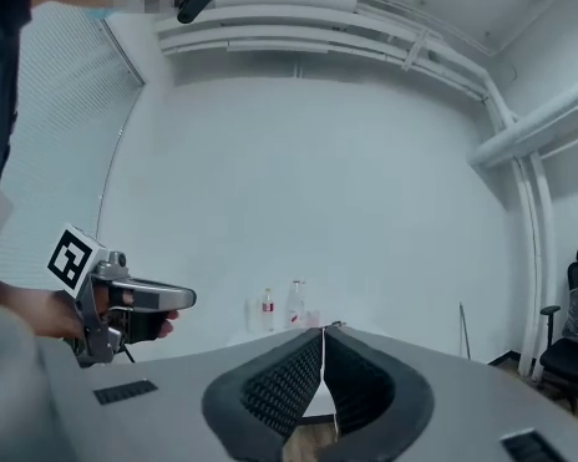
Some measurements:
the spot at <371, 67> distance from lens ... 1404 millimetres
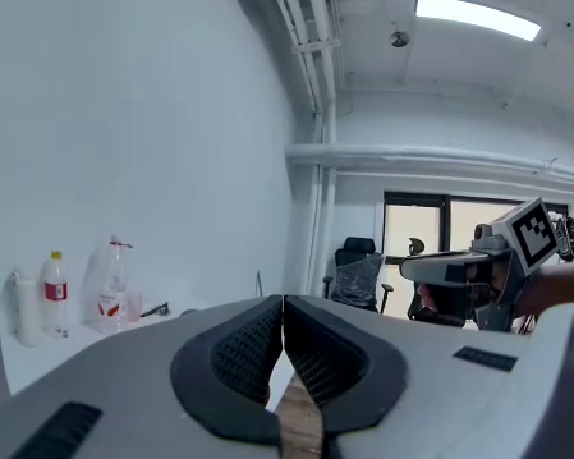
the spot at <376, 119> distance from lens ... 2066 millimetres
